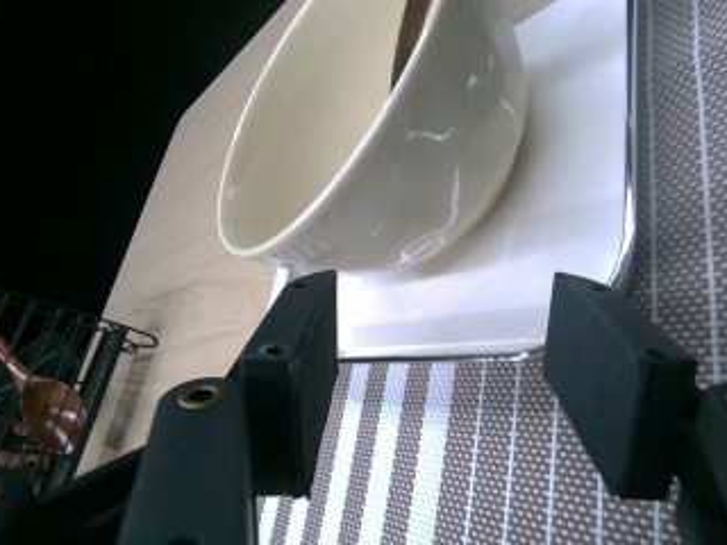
Next: the surface at (289, 48) or the surface at (614, 60), which is closer to the camera? Answer in a sentence. Pretty sure it's the surface at (614, 60).
What's the camera's distance to the cream bowl at (369, 137)? Tell me briefly. Maybe 0.113 metres.
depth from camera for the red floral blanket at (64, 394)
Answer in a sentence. I'd need a view that shows the red floral blanket, and this one doesn't.
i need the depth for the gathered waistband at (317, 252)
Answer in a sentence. I can't see the gathered waistband here.
